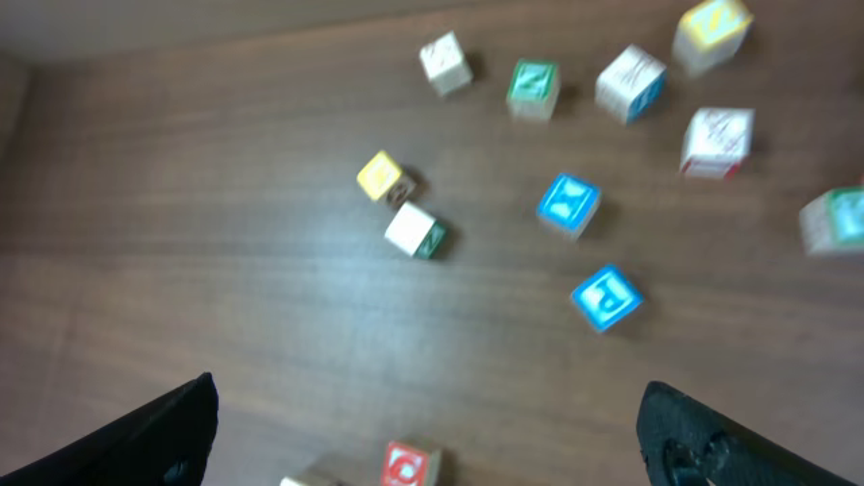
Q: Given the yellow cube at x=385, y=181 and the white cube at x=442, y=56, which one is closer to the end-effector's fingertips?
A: yellow cube
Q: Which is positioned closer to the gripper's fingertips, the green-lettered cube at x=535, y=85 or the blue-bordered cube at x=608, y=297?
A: blue-bordered cube
